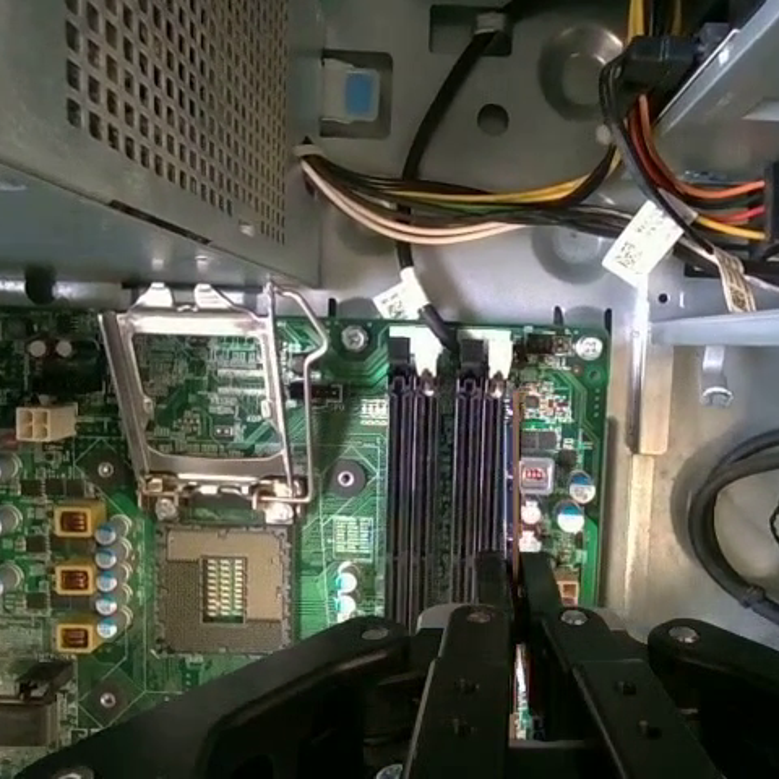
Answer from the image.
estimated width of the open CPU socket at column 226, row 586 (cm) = 4.1
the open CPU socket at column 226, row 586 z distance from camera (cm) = 20.2
